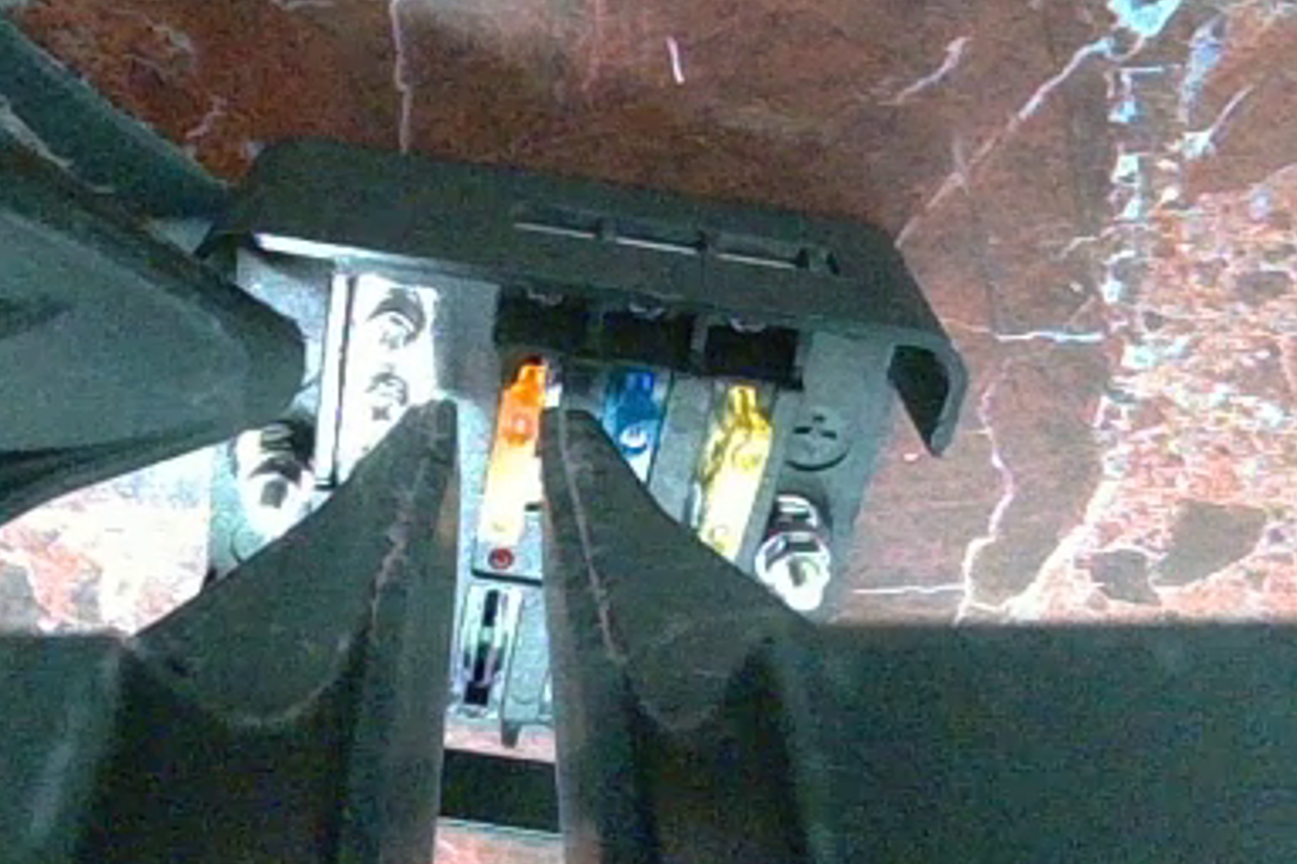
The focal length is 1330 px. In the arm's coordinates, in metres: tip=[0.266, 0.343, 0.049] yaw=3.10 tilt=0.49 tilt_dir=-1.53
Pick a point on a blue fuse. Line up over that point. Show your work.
Blue fuse: pixel (638, 394)
Going straight down, the gripper lands at: (456, 429)
Offset right in the picture: about 0.021 m
Offset up in the picture: about 0.000 m
Picture right, in the arm's axes = (cos(yaw), sin(yaw)) = (cos(3.10), sin(3.10)) = (-0.999, 0.042)
Picture up, in the arm's axes = (-sin(yaw), cos(yaw)) = (-0.042, -0.999)
Move = offset right * picture right + offset up * picture up = 0.021 * (-0.999, 0.042) + 0.000 * (-0.042, -0.999) = (-0.021, 0.001) m
Target = tip + move = (0.266, 0.343) + (-0.021, 0.001) = (0.245, 0.344) m
Distance to move = sqrt((-0.021)^2 + 0.001^2) = 0.021 m
Lined up to begin with (within 0.02 m)? 0.021 >= 0.02, so no
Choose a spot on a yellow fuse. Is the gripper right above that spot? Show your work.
Yellow fuse: pixel (736, 459)
Going straight down, the gripper lands at: (456, 429)
Offset right in the picture: about 0.032 m
Offset up in the picture: about -0.006 m
Picture right, in the arm's axes = (cos(yaw), sin(yaw)) = (cos(3.10), sin(3.10)) = (-0.999, 0.042)
Picture up, in the arm's axes = (-sin(yaw), cos(yaw)) = (-0.042, -0.999)
Move = offset right * picture right + offset up * picture up = 0.032 * (-0.999, 0.042) + (-0.006) * (-0.042, -0.999) = (-0.032, 0.007) m
Target = tip + move = (0.266, 0.343) + (-0.032, 0.007) = (0.234, 0.350) m
Distance to move = sqrt((-0.032)^2 + 0.007^2) = 0.033 m
Lined up (within 0.02 m)? 0.033 >= 0.02, so no
